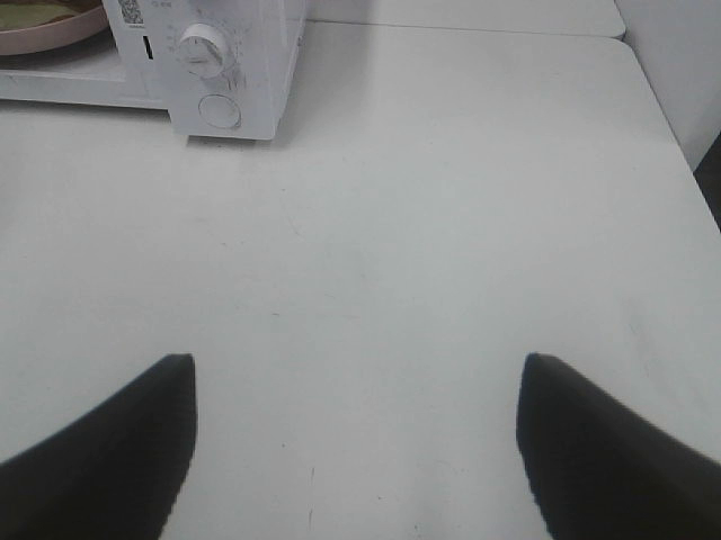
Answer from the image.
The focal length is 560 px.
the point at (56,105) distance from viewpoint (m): 0.567
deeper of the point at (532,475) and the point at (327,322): point at (327,322)
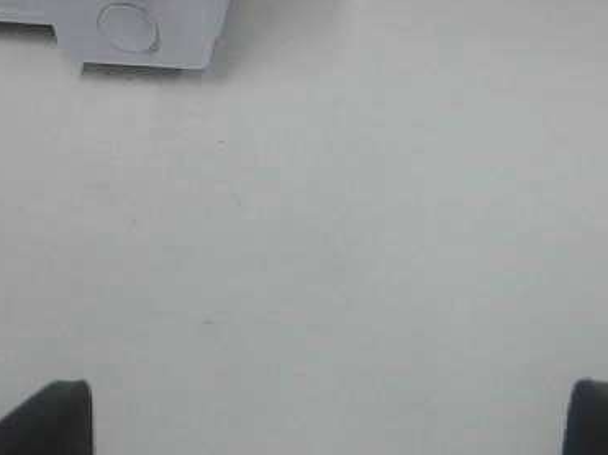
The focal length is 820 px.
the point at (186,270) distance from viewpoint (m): 0.442
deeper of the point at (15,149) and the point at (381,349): point at (15,149)
